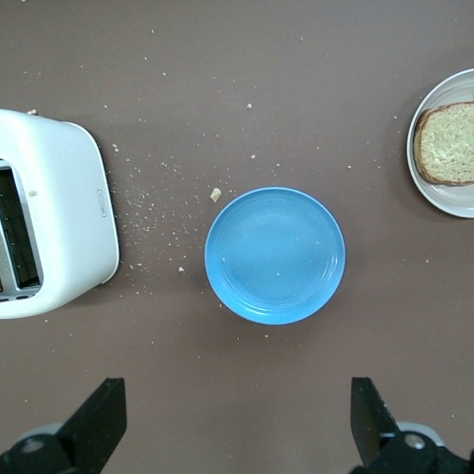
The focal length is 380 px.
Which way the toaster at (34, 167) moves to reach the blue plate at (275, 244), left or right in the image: right.
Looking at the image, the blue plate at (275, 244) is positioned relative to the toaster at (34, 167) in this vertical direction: down.
